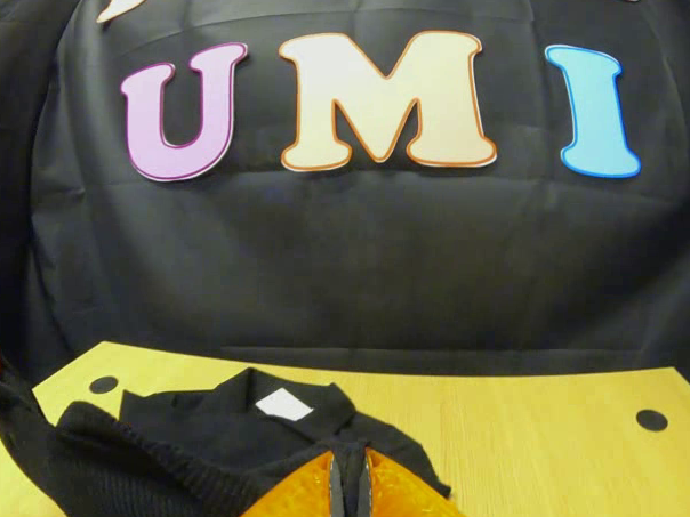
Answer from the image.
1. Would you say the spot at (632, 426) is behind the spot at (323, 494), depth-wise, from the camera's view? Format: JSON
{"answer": true}
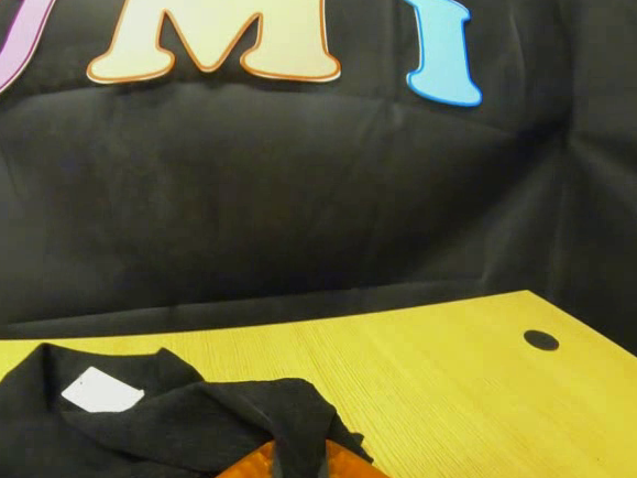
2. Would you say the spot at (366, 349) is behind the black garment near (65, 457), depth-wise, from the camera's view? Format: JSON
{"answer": true}
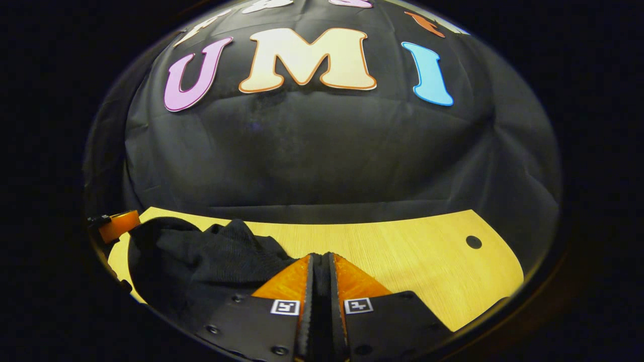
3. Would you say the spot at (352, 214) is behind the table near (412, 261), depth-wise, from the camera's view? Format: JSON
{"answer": true}
